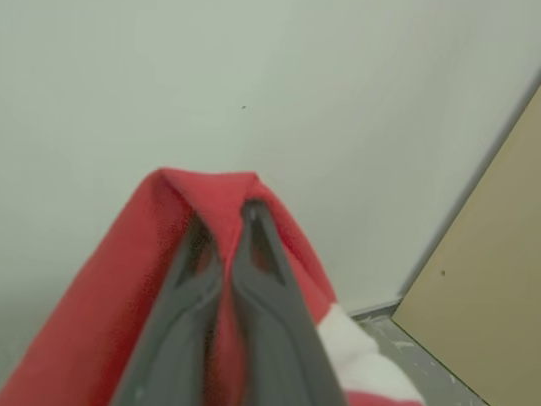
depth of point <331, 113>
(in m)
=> Roughly 0.774 m from the viewpoint.
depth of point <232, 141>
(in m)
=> Roughly 0.678 m from the viewpoint.
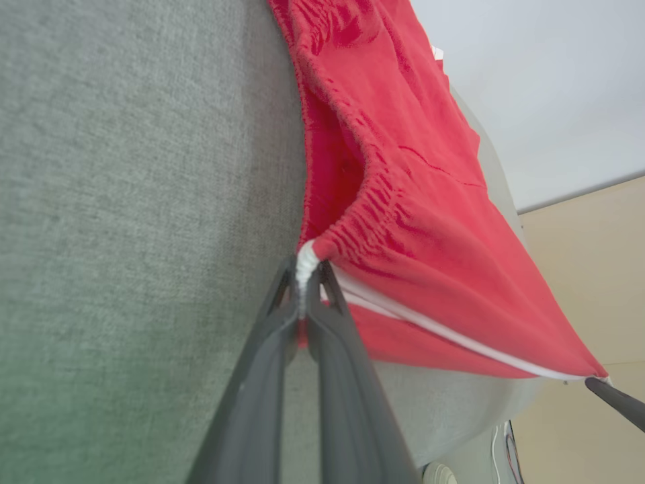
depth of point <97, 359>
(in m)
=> Roughly 0.085 m from the viewpoint.
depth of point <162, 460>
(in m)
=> Roughly 0.094 m from the viewpoint.
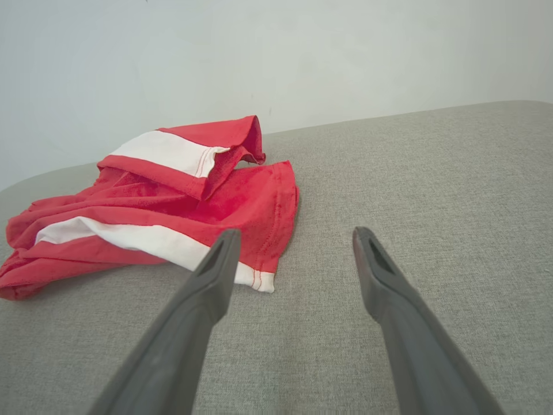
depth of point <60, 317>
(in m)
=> Roughly 0.236 m from the viewpoint.
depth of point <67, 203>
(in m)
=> Roughly 0.286 m from the viewpoint.
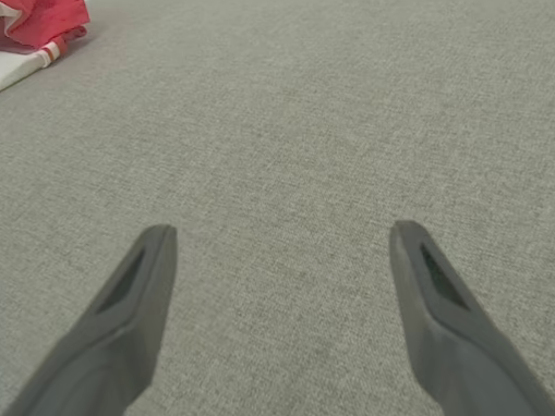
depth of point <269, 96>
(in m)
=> Roughly 0.283 m from the viewpoint.
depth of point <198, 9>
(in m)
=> Roughly 0.432 m from the viewpoint.
